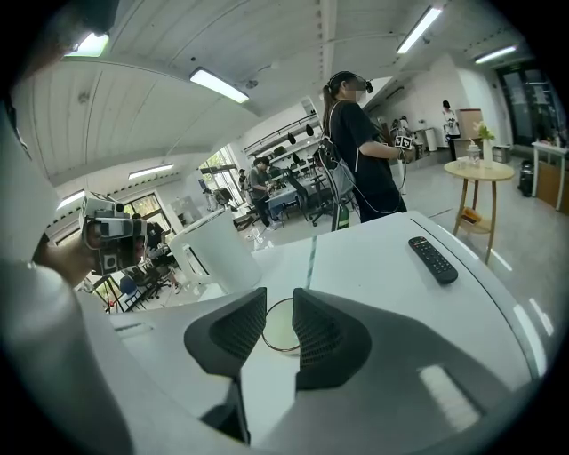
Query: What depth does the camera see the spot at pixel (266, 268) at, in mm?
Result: 455 mm
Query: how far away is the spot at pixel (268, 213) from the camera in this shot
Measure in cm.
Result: 330.9 cm
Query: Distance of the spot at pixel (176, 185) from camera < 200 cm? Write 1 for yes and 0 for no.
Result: 0
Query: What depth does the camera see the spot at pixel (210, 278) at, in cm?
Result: 36.5 cm
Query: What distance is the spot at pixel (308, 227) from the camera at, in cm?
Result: 235.2 cm
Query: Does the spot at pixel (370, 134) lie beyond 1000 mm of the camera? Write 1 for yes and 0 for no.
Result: 0
